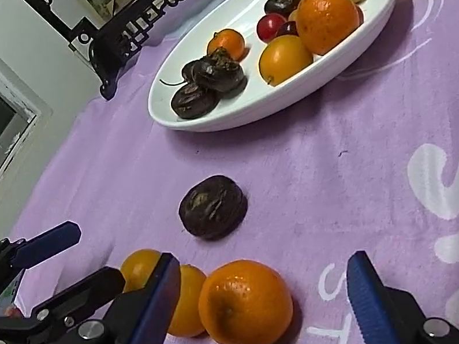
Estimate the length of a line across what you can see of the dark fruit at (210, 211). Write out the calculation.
Real size ~ 4.1 cm
Opposite edges: (189, 233), (237, 184)
Apparent size = sqrt((237 - 189)**2 + (233 - 184)**2) = 69 px
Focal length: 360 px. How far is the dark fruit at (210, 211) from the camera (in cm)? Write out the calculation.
Depth = focal length * real size / apparent size = 360 * 4.1 / 69 = 21.4 cm
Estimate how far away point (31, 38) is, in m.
1.171
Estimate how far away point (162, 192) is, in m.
0.276
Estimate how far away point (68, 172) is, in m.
0.449
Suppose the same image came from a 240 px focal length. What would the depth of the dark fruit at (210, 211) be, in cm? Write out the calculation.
Depth = focal length * real size / apparent size = 240 * 4.1 / 69 = 14.3 cm
